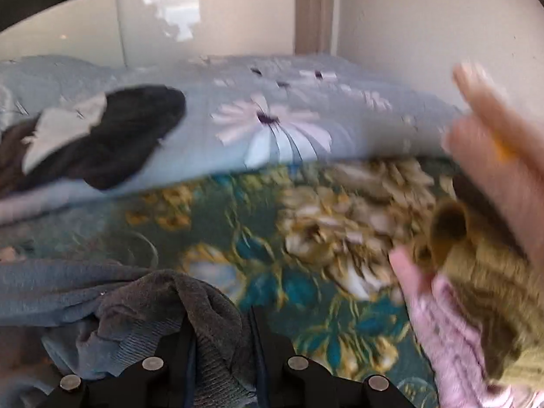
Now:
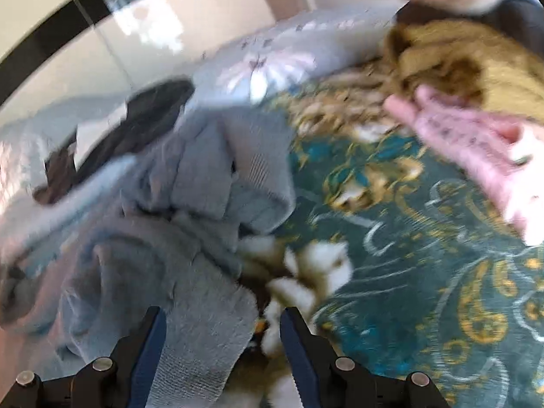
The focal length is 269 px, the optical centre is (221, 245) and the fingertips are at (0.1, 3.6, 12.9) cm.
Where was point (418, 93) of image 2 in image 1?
[437, 281]
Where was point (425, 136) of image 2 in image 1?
[416, 318]
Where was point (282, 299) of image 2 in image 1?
out of view
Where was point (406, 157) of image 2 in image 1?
[386, 338]
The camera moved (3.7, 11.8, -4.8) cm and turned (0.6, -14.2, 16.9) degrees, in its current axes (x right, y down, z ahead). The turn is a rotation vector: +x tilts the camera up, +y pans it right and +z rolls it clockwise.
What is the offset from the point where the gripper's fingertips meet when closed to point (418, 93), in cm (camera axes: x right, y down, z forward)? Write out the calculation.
Match in image 1: (437, 281)
Lens distortion: significant, but it mostly cancels in the depth
Without the rotation = (437, 281) rotated by (-0.6, 14.2, -16.9) degrees = (579, 200)
Parallax in x = 579 - 418 = 161 px
Pixels from centre = 579 - 221 = 358 px
Depth = (focal length * move right - pixels from centre * move ahead) / parallax = (269 * 3.7 - 358 * (-4.8)) / 161 = (995.3 - (-1718.4)) / 161 = 2713.7 / 161 = 16.9 cm
Right of the camera ≈ 18.5 cm
Down from the camera ≈ -14.1 cm
From the fingertips = (right, down, depth) - fingertips = (18.5, -14.1, 16.9) - (0.1, 3.6, 12.9) = (18.4, -17.7, 4.0) cm
Would closing now pinch that exact spot? no
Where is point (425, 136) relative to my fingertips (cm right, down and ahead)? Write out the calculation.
Match in image 1: (416, 318)
Lens distortion: significant, but it mostly cancels in the depth
Without the rotation = (416, 318) rotated by (-0.6, 14.2, -16.9) degrees = (562, 253)
Parallax in x = 562 - 425 = 137 px
Pixels from centre = 562 - 221 = 341 px
Depth = (focal length * move right - pixels from centre * move ahead) / parallax = (269 * 3.7 - 341 * (-4.8)) / 137 = (995.3 - (-1636.8)) / 137 = 2632.1 / 137 = 19.2 cm
Right of the camera ≈ 20.3 cm
Down from the camera ≈ -10.7 cm
From the fingertips = (right, down, depth) - fingertips = (20.3, -10.7, 19.2) - (0.1, 3.6, 12.9) = (20.2, -14.3, 6.3) cm
Would closing now pinch that exact spot? no
